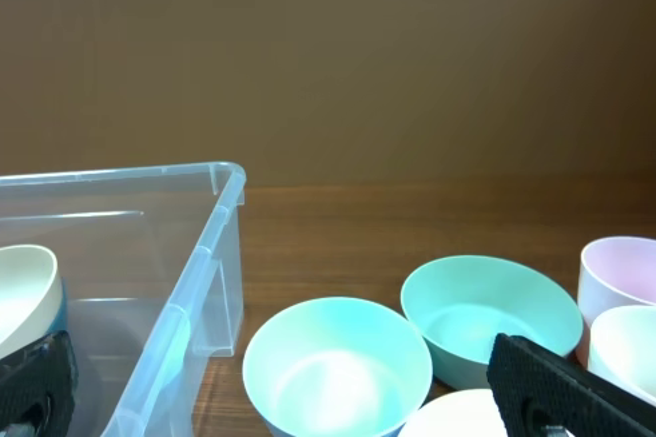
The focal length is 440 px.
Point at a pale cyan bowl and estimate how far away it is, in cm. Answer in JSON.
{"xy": [477, 297], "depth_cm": 36.5}
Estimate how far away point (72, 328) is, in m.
0.391
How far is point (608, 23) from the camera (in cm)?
51.3
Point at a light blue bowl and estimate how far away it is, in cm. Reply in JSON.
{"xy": [338, 361], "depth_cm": 32.7}
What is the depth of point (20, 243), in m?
0.401
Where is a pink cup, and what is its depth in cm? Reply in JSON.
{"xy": [637, 270], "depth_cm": 30.5}
